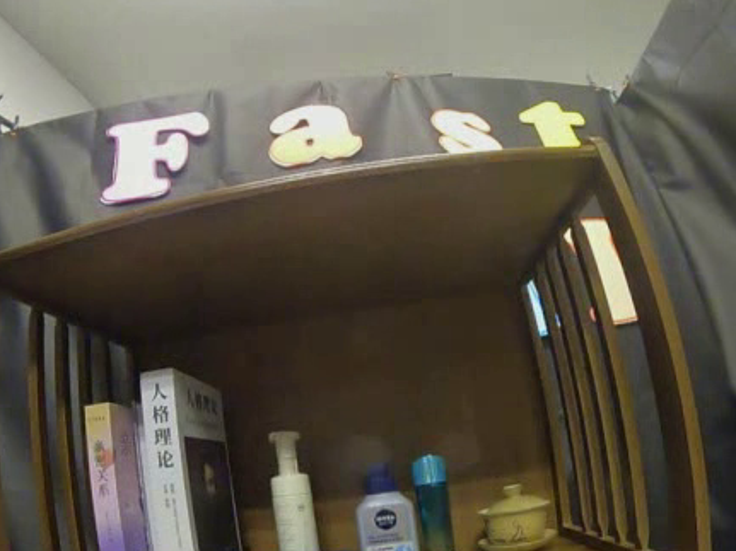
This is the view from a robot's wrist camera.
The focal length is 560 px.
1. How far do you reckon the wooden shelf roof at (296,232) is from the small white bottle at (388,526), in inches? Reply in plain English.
Straight-line distance, the wooden shelf roof at (296,232) to the small white bottle at (388,526): 13.6 inches.
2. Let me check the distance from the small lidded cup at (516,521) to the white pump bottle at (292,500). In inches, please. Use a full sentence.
The distance of the small lidded cup at (516,521) from the white pump bottle at (292,500) is about 9.5 inches.
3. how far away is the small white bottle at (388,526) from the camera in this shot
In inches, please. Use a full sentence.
The estimated depth of the small white bottle at (388,526) from the camera is 20.2 inches.
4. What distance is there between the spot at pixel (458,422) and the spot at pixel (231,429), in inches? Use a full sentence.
The vector from the spot at pixel (458,422) to the spot at pixel (231,429) has a length of 11.4 inches.
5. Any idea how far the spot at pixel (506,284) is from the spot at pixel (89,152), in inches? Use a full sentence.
The straight-line distance between the spot at pixel (506,284) and the spot at pixel (89,152) is 41.7 inches.
